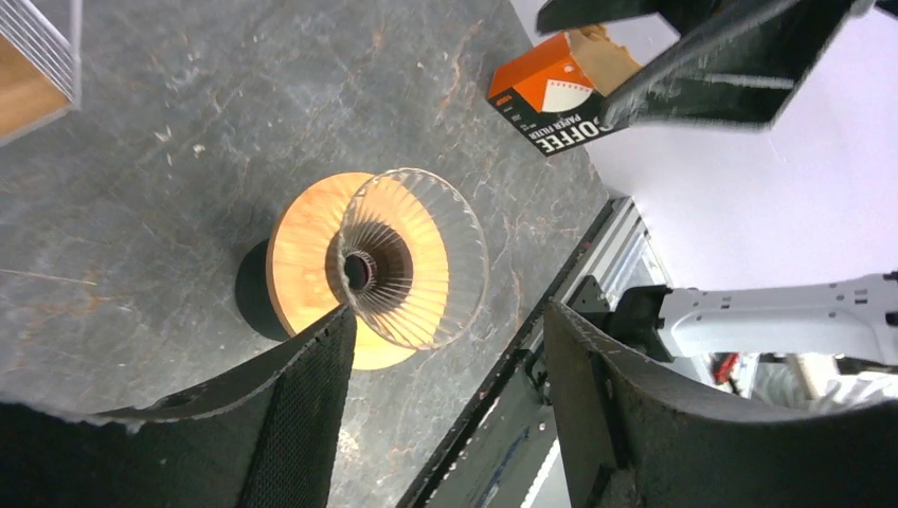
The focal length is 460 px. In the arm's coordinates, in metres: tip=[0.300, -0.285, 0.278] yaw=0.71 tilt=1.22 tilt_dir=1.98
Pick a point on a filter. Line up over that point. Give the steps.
Filter: at (413, 261)
Spot straight below the gripper: (231, 341)
Gap right in the picture ~ 0.071 m
Gap up in the picture ~ 0.049 m
Picture right, in the arm's axes = (cos(yaw), sin(yaw)) = (cos(0.71), sin(0.71)) = (0.758, 0.652)
Picture up, in the arm's axes = (-sin(yaw), cos(yaw)) = (-0.652, 0.758)
Move = gap right * picture right + gap up * picture up = 0.071 * (0.758, 0.652) + 0.049 * (-0.652, 0.758) = (0.022, 0.083) m
Target = tip + move = (0.300, -0.285) + (0.022, 0.083) = (0.322, -0.202) m
Length of the move = sqrt(0.022**2 + 0.083**2) = 0.086 m
Lined up to begin with (within 0.02 m)? 0.086 >= 0.02, so no
